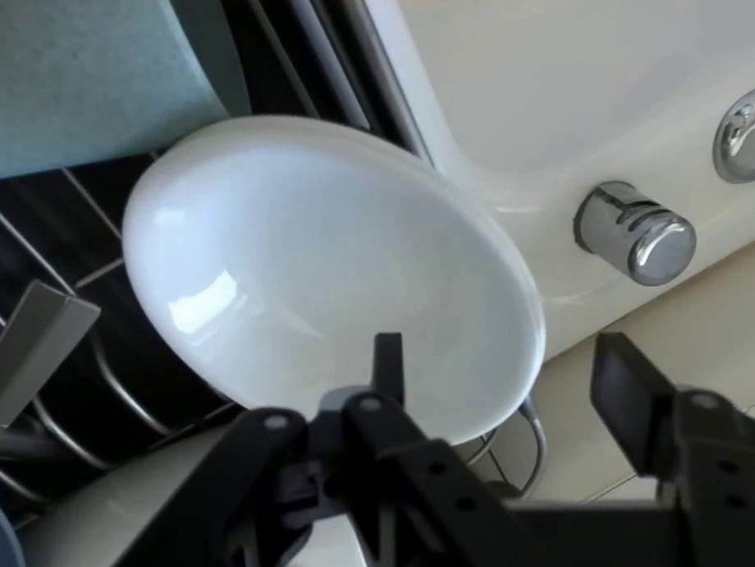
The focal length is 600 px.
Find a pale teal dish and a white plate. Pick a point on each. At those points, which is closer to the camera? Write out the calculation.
Pale teal dish: at (27, 91), depth ≈ 13.9 cm
White plate: at (322, 246), depth ≈ 18.4 cm
Depths: 13.9 < 18.4
Closer: pale teal dish
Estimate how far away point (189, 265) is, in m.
0.184
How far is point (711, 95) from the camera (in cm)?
34.9
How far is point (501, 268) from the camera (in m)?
0.155
